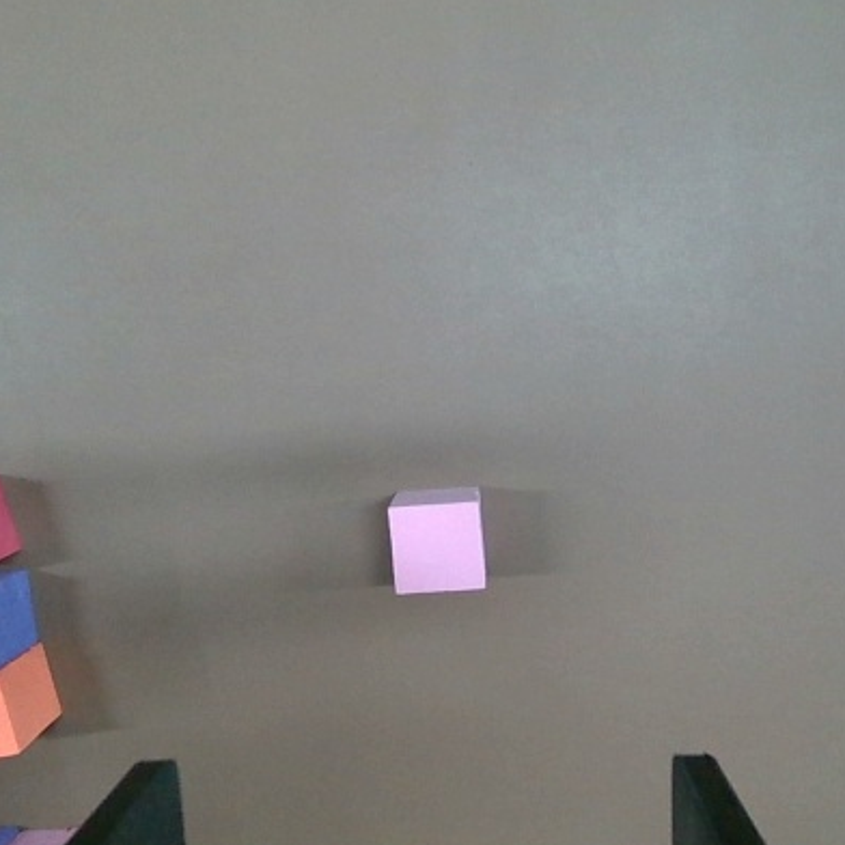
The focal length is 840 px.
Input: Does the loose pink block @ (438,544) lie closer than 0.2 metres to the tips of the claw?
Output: no
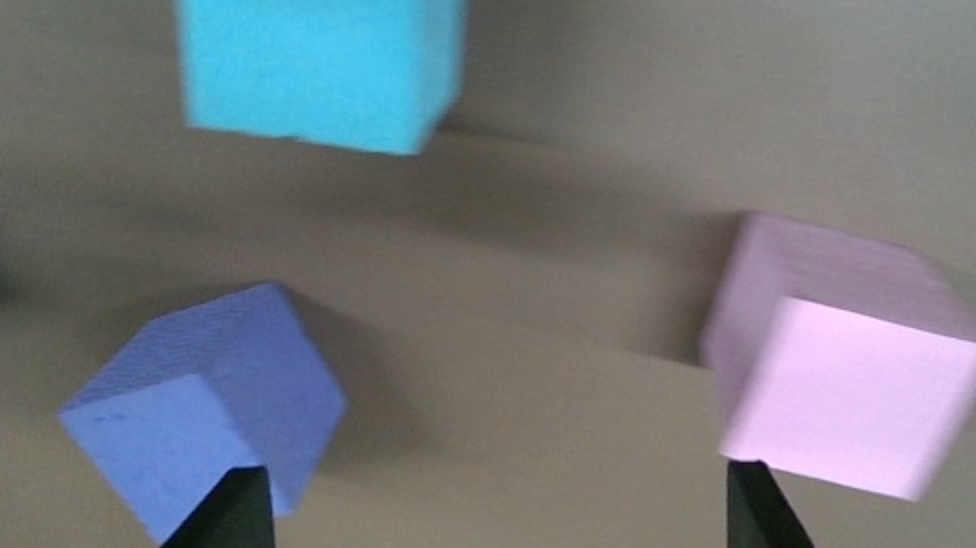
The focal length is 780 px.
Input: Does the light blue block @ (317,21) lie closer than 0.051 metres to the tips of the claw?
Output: no
